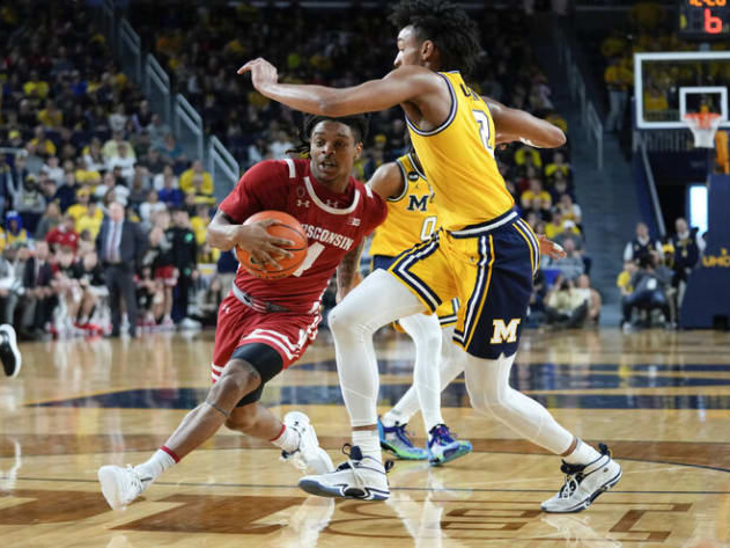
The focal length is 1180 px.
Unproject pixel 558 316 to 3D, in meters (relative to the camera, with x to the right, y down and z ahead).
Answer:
(3.02, 0.67, 18.45)

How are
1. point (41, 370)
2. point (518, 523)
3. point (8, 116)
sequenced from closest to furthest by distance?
1. point (518, 523)
2. point (41, 370)
3. point (8, 116)

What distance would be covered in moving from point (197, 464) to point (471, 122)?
7.73 ft

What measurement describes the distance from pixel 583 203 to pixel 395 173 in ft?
58.2

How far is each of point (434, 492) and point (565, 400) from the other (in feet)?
11.7

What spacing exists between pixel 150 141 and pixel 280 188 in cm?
1715

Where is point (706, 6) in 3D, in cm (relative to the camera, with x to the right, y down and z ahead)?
(467, -366, 1615)

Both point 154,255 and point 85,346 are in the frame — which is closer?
point 85,346

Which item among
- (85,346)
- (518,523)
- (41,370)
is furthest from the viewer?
(85,346)

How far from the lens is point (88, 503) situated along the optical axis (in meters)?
5.00

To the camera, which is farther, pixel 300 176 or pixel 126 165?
pixel 126 165

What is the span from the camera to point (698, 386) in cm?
962

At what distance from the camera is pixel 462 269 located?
508 centimetres

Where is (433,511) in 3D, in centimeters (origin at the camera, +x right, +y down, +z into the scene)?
(28, 97, 484)

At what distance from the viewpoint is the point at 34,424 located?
300 inches

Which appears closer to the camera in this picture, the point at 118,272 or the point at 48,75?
the point at 118,272

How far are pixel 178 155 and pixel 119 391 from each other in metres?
12.2

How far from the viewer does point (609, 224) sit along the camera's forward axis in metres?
23.0

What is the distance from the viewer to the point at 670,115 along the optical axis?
707 inches

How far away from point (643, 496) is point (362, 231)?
1.71 metres

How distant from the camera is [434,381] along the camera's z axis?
6402 mm

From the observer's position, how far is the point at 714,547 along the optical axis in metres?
4.07

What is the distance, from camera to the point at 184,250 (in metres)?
18.2
